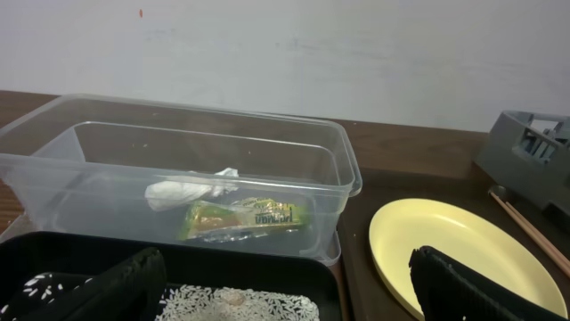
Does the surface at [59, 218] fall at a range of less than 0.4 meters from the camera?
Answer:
Yes.
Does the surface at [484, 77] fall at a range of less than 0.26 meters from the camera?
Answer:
No.
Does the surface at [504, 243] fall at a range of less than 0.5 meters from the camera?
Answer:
Yes.
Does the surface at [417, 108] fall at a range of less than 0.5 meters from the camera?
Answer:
No.
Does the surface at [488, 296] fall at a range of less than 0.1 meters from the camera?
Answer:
Yes.
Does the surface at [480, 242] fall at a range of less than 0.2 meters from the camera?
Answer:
No.
